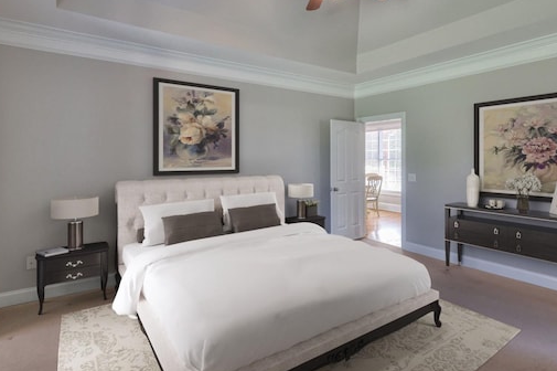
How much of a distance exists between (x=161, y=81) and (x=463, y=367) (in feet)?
13.0

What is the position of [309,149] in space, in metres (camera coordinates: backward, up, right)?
(-5.14, 0.59, 0.50)

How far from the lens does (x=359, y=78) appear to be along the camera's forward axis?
5.02m

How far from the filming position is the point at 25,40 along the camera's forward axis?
3.12 meters

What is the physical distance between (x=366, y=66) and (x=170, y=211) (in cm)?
337

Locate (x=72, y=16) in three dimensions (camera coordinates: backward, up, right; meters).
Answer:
(-2.86, 1.53, -1.86)

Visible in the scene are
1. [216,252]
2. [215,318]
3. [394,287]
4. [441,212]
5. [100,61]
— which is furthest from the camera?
[441,212]

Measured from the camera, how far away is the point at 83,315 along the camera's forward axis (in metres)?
3.06

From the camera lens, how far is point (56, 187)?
3347 millimetres

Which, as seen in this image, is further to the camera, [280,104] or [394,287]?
[280,104]

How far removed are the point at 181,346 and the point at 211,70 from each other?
3334 millimetres

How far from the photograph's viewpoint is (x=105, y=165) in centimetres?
357

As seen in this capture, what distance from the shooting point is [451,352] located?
2.43 meters

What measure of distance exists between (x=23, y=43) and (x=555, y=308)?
575 cm

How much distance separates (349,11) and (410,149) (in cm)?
220

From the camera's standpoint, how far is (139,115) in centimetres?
370

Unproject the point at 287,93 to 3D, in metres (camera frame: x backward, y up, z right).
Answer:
(-4.83, 1.41, 0.14)

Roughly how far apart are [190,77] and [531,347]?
4.25 m

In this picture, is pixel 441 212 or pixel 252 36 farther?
pixel 441 212

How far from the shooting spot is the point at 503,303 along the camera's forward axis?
10.6 feet

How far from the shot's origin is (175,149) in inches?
155

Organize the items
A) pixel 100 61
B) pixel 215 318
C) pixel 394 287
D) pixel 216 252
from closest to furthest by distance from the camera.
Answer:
pixel 215 318, pixel 394 287, pixel 216 252, pixel 100 61
